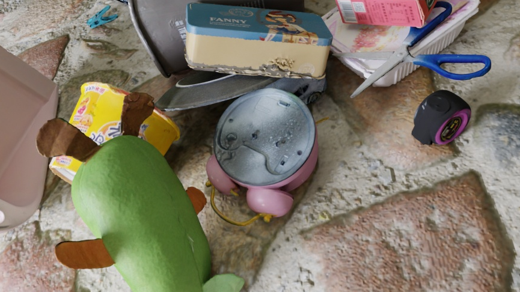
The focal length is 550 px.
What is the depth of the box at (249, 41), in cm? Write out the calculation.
Opposite edges: (185, 35), (330, 49)
Physical size across the view ≈ 17.2 cm
Size in pixels = √((330 − 185)² + (49 − 35)²) = 146 px
Distance = focal length × physical size ÷ size in pixels = 550 × 17.2 ÷ 146 = 64.8 cm
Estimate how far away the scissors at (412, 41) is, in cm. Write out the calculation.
Opposite edges: (337, 54), (490, 67)
Physical size across the view ≈ 17.3 cm
Size in pixels = √((490 − 337)² + (67 − 54)²) = 154 px
Distance = focal length × physical size ÷ size in pixels = 550 × 17.3 ÷ 154 = 61.8 cm
